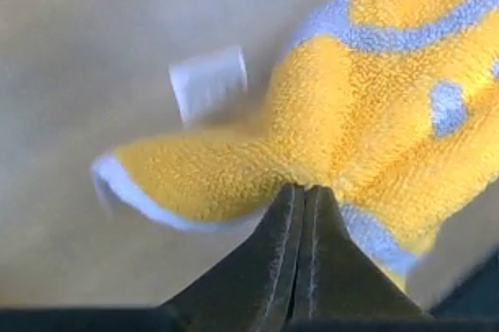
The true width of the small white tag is 44mm.
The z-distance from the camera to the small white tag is 382mm.
